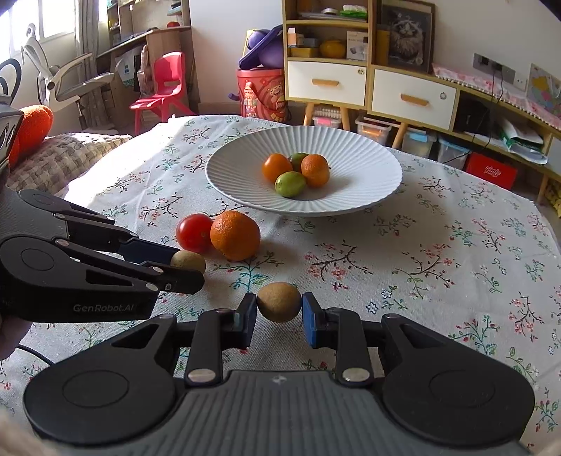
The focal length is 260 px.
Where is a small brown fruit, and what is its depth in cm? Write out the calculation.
Pixel: (188, 261)
Edges: (172, 256), (206, 265)
Span in the image = sqrt((206 - 172)**2 + (265 - 256)**2) = 35 px
Actual span ~ 2.6 cm
Depth = focal length * actual span / span in the image = 260 * 2.6 / 35 = 19.3 cm
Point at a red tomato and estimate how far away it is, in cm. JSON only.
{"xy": [194, 232], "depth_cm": 21.2}
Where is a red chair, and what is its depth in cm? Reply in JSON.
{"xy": [163, 88], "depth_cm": 129.4}
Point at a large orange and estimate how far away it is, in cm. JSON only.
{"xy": [235, 235], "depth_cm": 19.7}
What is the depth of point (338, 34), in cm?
93.8
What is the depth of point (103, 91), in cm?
147.2
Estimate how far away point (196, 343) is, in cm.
7.1
